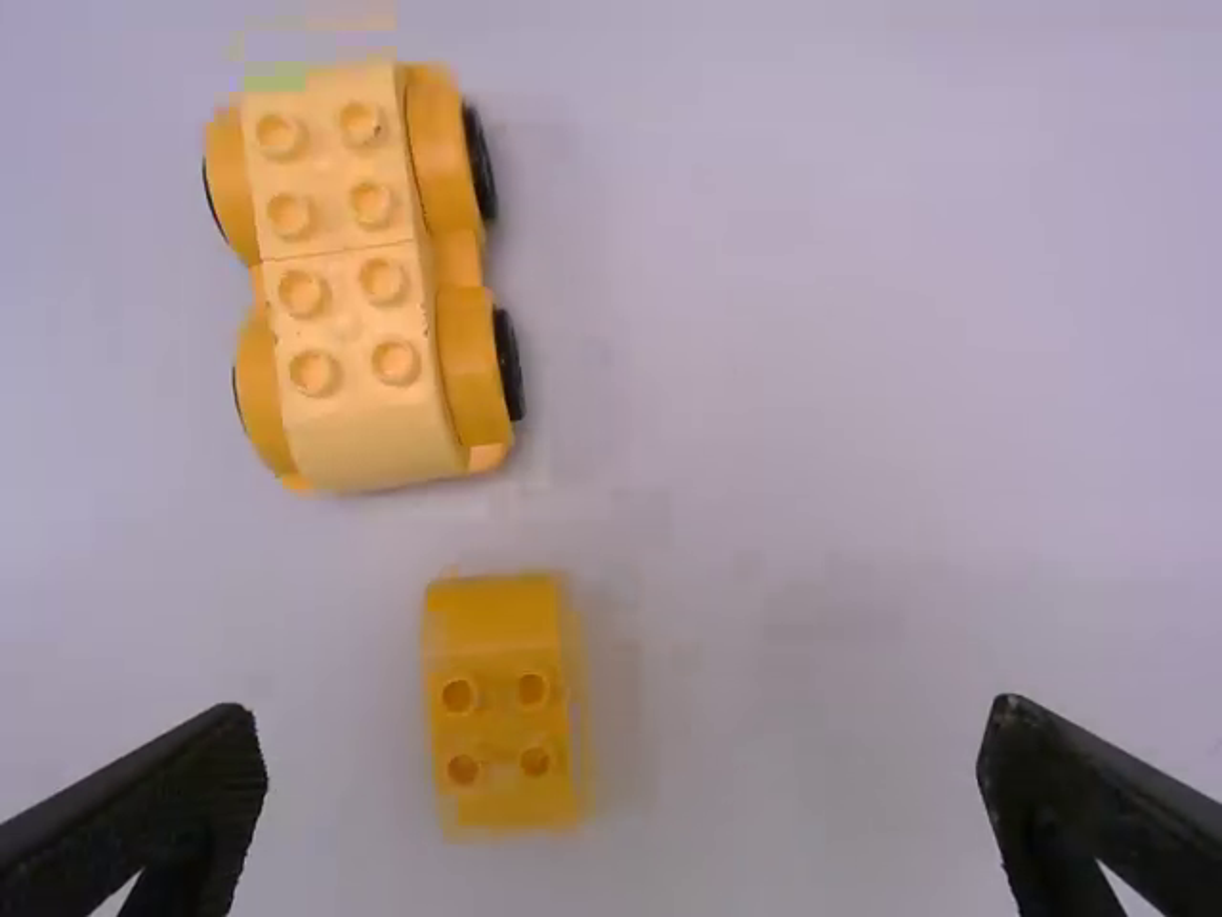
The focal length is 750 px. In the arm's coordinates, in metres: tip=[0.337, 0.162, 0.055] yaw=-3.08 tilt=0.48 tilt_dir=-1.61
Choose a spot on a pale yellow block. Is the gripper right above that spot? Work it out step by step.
Pale yellow block: at (329, 163)
Spot straight below the gripper: (600, 615)
Gap right in the picture ≈ -0.055 m
Gap up in the picture ≈ 0.099 m
Picture right, in the arm's axes = (cos(yaw), sin(yaw)) = (cos(-3.08), sin(-3.08)) = (-0.998, -0.062)
Picture up, in the arm's axes = (-sin(yaw), cos(yaw)) = (0.062, -0.998)
Move = gap right × picture right + gap up × picture up = -0.055 × (-0.998, -0.062) + 0.099 × (0.062, -0.998) = (0.061, -0.095) m
Target = tip + move = (0.337, 0.162) + (0.061, -0.095) = (0.398, 0.067) m
Distance to move = √(0.061² + (-0.095)²) = 0.113 m
Lined up (within 0.02 m)? 0.113 ≥ 0.02, so no
